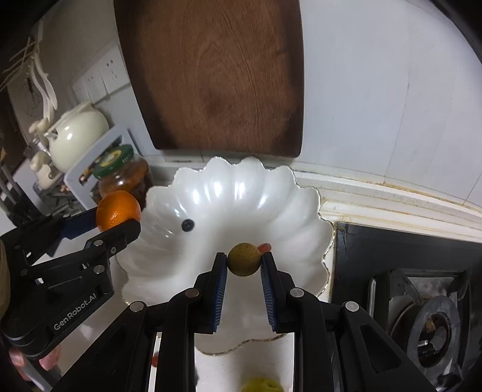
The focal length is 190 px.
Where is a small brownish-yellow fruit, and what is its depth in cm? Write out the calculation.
Position in the image: (245, 256)
Opposite edges: (244, 242), (244, 276)
Size in pixels = 276 - 242 = 34 px
True size ≈ 2.2 cm
Depth = focal length × true size / size in pixels = 190 × 2.2 / 34 = 12.3 cm
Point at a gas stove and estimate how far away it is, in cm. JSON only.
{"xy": [394, 274], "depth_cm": 14.9}
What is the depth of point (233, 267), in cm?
11.3
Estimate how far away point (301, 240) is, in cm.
23.8
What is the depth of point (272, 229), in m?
0.28
